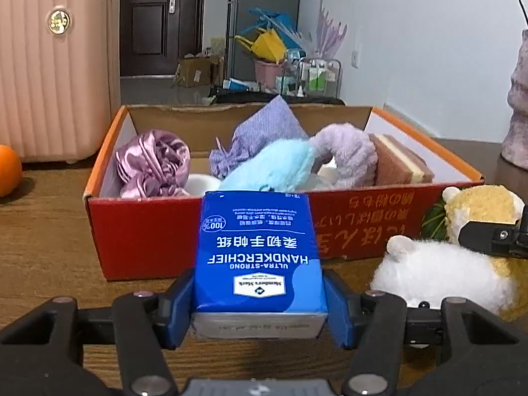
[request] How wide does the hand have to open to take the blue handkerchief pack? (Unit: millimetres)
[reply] 48 mm
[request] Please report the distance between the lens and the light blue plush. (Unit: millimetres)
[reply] 261 mm
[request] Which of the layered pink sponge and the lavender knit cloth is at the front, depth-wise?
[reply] The layered pink sponge
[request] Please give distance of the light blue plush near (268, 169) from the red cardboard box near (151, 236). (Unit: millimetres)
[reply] 93 mm
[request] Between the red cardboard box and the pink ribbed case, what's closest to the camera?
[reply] The red cardboard box
